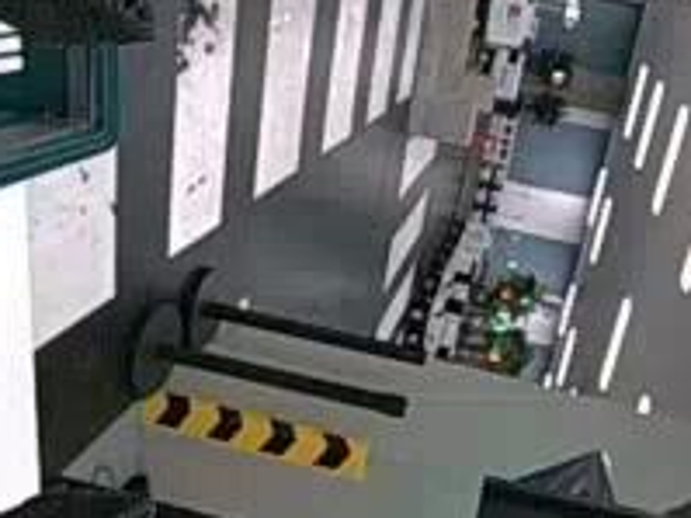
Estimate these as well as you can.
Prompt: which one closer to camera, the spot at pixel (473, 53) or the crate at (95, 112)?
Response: the crate at (95, 112)

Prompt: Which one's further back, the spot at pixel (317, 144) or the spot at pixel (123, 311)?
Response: the spot at pixel (317, 144)

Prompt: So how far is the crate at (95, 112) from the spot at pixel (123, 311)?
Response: about 6.9 feet

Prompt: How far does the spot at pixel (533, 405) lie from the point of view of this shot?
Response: about 9.7 feet

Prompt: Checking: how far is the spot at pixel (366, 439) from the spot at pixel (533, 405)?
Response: about 2.5 feet

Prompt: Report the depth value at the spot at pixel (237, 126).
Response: about 9.6 feet

